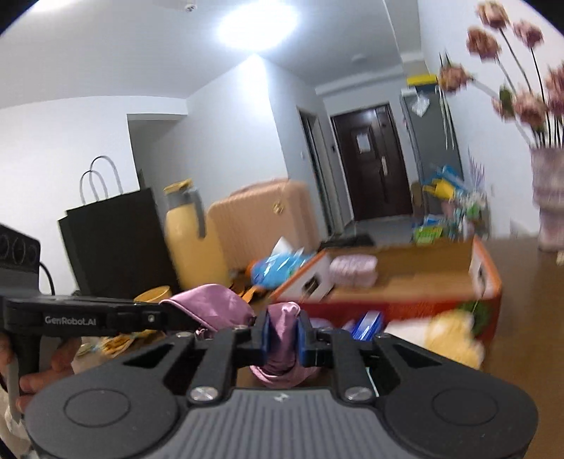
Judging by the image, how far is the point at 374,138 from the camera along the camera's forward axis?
4.289m

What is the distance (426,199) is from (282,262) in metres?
2.799

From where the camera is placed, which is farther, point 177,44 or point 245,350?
point 177,44

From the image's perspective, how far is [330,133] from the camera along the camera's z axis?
4525 mm

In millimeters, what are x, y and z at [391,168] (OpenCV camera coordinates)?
(1968, -1581, 4344)

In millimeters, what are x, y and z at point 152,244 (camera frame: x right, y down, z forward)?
(-342, -28, 624)

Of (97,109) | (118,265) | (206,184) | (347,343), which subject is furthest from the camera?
(206,184)

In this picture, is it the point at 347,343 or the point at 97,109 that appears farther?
the point at 97,109

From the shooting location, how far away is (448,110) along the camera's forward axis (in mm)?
2179

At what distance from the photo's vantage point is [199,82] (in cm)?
289.6

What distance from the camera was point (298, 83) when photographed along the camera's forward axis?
11.589 feet

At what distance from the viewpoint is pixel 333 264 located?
53.3 centimetres

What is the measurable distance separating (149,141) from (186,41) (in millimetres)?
2378

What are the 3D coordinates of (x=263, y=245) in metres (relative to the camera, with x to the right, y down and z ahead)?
(-0.058, -0.026, 0.745)

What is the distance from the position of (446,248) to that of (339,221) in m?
3.978

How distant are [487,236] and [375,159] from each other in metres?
3.218

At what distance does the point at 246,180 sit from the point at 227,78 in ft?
4.775

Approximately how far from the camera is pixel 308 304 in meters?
0.365

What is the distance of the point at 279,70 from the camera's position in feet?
9.927

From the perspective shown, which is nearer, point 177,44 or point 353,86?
point 177,44

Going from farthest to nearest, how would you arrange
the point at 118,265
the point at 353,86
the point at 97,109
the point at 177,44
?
the point at 353,86 → the point at 97,109 → the point at 177,44 → the point at 118,265

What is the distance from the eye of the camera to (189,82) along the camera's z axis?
9.217 ft

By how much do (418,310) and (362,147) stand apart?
15.896 feet
